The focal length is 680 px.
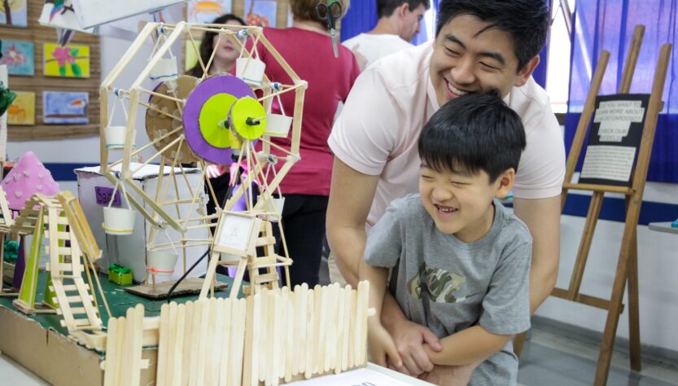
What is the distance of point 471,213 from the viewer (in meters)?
1.07

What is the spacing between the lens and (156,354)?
839mm

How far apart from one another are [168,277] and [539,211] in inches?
30.0

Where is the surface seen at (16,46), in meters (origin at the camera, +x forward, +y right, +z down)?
(3.52, -1.67, -0.76)

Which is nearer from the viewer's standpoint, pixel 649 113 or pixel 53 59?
pixel 649 113

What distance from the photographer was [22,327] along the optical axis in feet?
3.47

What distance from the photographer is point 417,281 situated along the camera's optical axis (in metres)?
1.20

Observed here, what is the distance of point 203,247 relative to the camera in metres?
1.53

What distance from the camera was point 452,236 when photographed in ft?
3.83

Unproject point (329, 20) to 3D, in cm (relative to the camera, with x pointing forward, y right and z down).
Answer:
(174, -3, -44)

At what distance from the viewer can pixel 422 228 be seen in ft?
3.88

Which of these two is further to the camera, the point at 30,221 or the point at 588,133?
the point at 588,133

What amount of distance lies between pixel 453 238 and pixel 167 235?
55 centimetres

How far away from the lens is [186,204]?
1.46 metres

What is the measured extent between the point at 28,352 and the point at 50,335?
96mm

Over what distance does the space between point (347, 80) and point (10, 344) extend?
4.70 ft

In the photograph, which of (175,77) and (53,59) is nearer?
(175,77)

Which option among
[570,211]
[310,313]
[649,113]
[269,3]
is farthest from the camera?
[269,3]

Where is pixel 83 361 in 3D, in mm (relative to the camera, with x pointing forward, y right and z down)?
(881, -332, 218)

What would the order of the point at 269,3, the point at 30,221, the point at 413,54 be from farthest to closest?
the point at 269,3
the point at 413,54
the point at 30,221

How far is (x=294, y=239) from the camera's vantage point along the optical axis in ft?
6.59

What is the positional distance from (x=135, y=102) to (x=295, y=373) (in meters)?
0.47

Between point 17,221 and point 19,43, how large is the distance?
2.77m
